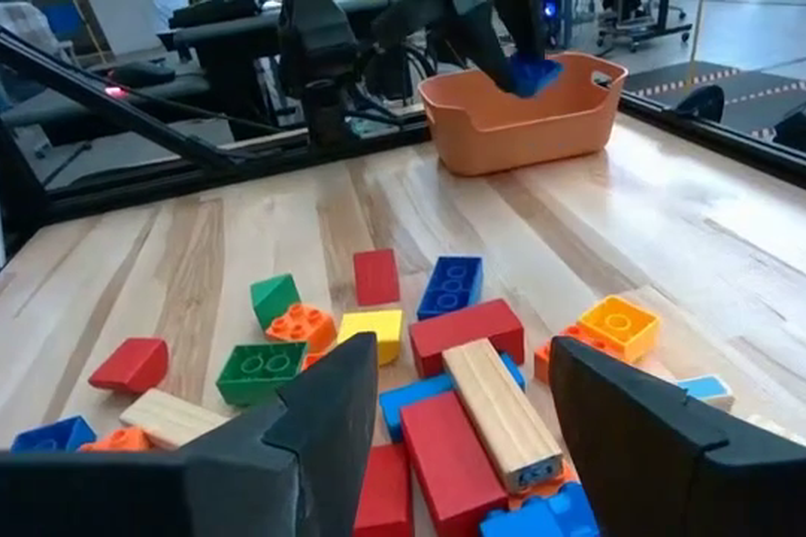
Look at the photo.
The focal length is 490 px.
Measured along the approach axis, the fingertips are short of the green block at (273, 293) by 20.9 cm.
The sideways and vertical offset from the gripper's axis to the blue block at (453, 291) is 0.9 cm to the right and 6.7 cm down.
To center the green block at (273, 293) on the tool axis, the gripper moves 11.3 cm to the left and 7.4 cm down.
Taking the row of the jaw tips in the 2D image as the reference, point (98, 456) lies below it.
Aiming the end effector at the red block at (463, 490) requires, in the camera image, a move down.
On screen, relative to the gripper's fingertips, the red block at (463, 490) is lower.
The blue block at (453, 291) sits 20.7 cm from the gripper's fingertips.
